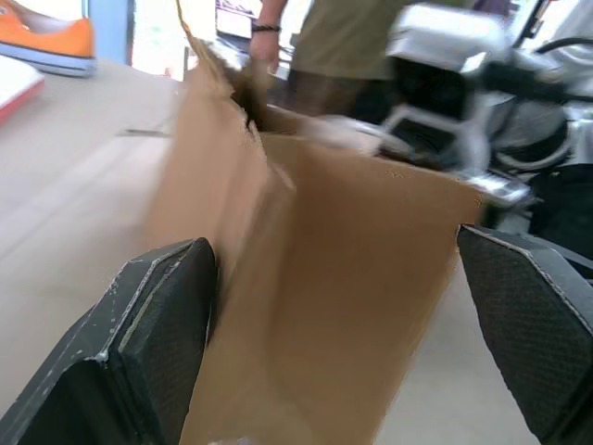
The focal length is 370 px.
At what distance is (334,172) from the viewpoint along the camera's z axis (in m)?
0.11

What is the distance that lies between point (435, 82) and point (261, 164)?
10.5 centimetres

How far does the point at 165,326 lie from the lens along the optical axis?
63mm

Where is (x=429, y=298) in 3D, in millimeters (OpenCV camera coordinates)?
(42, 24, 116)

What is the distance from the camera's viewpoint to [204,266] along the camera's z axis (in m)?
0.08

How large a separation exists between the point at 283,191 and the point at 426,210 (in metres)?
0.05

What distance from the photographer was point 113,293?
0.212ft

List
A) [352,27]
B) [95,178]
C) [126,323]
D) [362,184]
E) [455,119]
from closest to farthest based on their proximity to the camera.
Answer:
1. [126,323]
2. [362,184]
3. [455,119]
4. [95,178]
5. [352,27]

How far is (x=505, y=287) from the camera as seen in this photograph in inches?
2.98

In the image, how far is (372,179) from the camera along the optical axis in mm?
108

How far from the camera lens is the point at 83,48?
1.696 feet

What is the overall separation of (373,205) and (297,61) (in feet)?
3.03

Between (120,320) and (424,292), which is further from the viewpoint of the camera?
(424,292)

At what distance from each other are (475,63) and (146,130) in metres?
0.39

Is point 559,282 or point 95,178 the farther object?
point 95,178

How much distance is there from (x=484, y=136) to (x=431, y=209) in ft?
0.31

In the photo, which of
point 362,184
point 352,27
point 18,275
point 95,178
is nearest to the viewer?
point 362,184

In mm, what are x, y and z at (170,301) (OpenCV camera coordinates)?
(-23, 14, 66)

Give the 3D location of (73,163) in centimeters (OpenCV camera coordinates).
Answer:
(-20.2, -5.4, 33.0)

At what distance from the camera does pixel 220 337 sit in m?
0.09

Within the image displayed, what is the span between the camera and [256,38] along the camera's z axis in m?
0.90

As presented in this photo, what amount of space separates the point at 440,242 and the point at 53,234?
0.830ft

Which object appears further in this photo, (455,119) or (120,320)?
(455,119)
